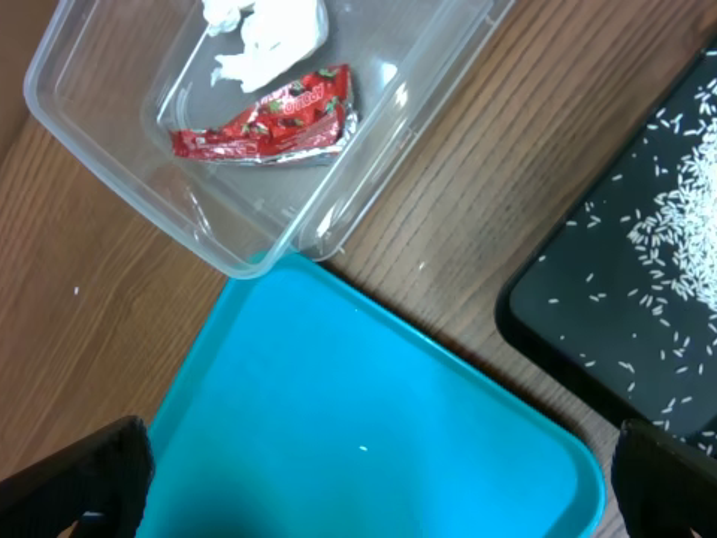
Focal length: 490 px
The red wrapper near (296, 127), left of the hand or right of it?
left
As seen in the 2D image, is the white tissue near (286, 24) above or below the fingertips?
above
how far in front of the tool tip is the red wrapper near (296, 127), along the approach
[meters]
0.264
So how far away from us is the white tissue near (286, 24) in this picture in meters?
0.308
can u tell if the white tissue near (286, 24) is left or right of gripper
left
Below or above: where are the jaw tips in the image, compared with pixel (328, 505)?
above
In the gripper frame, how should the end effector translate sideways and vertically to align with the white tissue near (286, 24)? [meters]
left: 0.062 / up: 0.084
